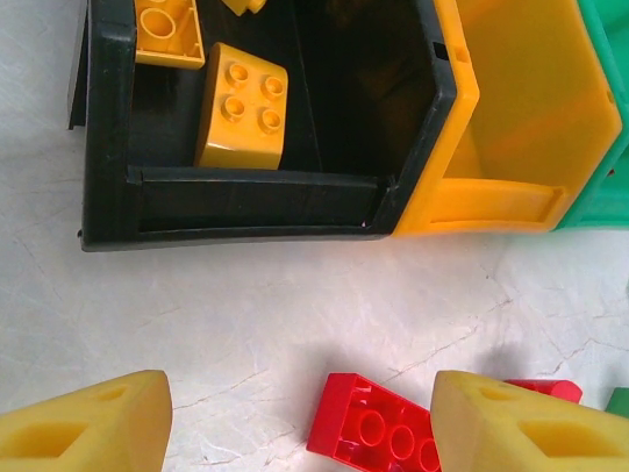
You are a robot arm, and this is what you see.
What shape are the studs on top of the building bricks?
The studs are round, like short cylinders.
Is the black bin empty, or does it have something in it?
It has some yellow toy bricks in it.
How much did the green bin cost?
The photo can't tell me what the green bin cost.
How much further away from here is point (x=590, y=162) than point (x=276, y=111)?
Just about 1.8 in.
Estimate the distance that separates point (x=276, y=111) and the red lego @ (x=386, y=438).
Estimated: 5.5 in.
Camera-to-point (x=559, y=233) range?
Somewhere near 12.7 in.
Does the black container @ (x=107, y=188) fall at a range of less than 2 in from the camera?
nope
